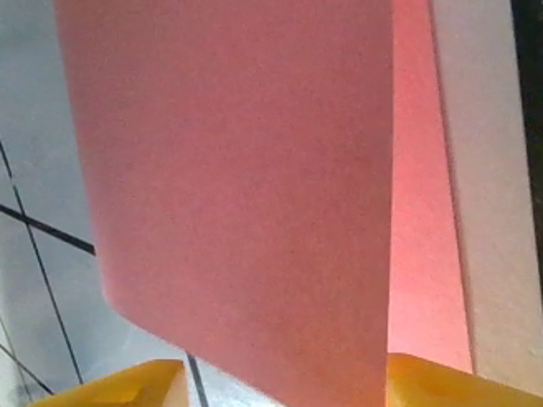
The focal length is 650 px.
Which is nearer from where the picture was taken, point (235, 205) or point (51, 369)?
point (235, 205)

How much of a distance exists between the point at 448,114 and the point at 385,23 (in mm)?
14

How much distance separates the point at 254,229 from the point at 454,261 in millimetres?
44

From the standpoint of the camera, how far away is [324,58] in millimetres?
94

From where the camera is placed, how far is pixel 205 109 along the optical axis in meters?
0.122

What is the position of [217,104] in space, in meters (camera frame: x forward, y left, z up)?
(0.119, 0.010, 0.018)

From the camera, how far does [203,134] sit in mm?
126

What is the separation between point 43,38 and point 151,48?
0.053 m

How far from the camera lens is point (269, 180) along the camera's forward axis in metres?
0.115

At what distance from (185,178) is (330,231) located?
4.1cm

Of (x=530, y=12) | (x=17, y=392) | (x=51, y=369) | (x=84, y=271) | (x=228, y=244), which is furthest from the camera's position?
(x=17, y=392)

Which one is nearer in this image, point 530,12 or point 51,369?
point 530,12

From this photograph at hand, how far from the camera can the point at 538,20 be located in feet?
0.223

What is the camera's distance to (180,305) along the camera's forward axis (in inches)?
6.46

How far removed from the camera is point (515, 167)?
0.255 feet

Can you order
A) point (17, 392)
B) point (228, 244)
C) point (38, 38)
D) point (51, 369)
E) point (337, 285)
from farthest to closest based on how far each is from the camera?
point (17, 392)
point (51, 369)
point (38, 38)
point (228, 244)
point (337, 285)

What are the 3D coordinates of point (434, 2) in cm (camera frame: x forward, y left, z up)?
(7.7, -2.0, 2.4)

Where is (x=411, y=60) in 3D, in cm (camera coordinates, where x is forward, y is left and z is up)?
(8.2, -1.8, 1.8)

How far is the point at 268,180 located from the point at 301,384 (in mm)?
46

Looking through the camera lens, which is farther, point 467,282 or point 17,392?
point 17,392

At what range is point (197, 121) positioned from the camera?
0.125 metres

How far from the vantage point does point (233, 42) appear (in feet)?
0.354

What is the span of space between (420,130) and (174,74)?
0.057m
